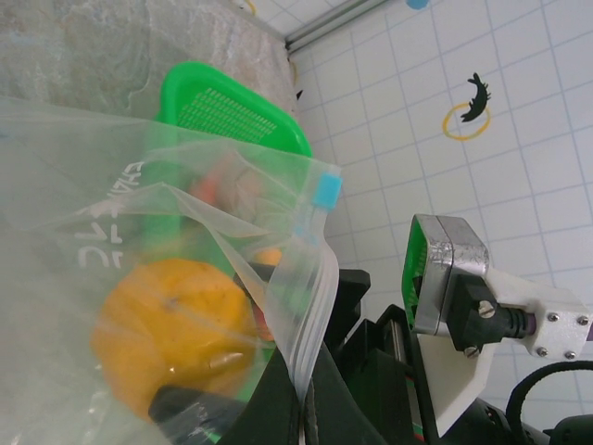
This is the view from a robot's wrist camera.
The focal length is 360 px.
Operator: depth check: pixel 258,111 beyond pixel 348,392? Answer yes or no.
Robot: Yes
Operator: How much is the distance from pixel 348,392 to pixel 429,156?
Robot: ~0.698 metres
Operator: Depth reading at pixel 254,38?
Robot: ~0.666 metres
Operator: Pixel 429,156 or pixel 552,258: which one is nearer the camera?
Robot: Pixel 552,258
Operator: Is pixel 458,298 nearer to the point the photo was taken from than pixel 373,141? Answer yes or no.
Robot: Yes
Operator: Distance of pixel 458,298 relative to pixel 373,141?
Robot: ~0.658 metres
